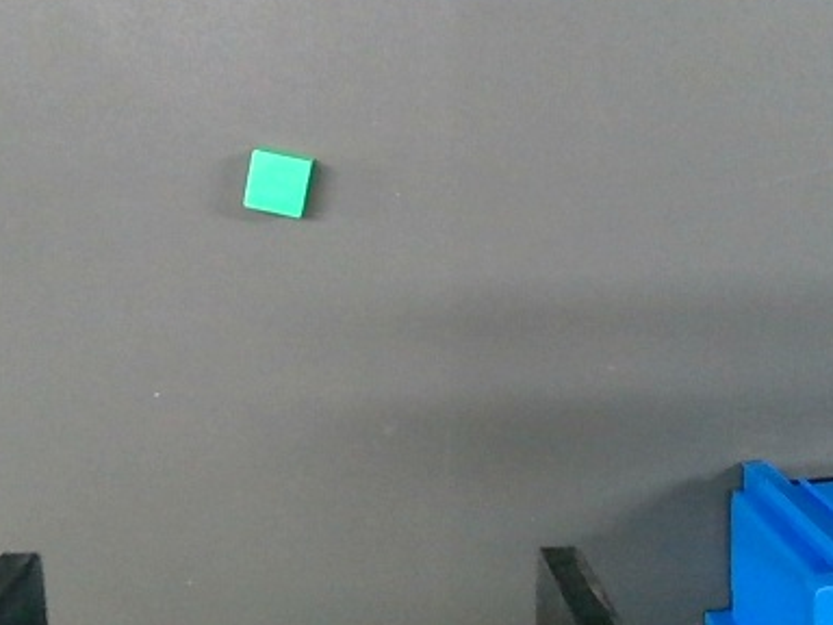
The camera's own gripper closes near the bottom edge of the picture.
Prompt: Sideways, where's the green cube at (x=280, y=183) compared to the fingertips in centimetres? A rough figure will do. Say it as you would aloud.
Response: three centimetres to the left

Prompt: What's the along-axis gap between the gripper tips and the green cube at (x=280, y=183) in centimetres? A rough figure will do. Say it as you would aloud.
Response: thirty-seven centimetres

Prompt: How much up-down offset separates the green cube at (x=280, y=183) from the TCP's approach line in the tool frame in centimetres? A rough figure will do. Say it as you would aloud.
Response: ten centimetres up

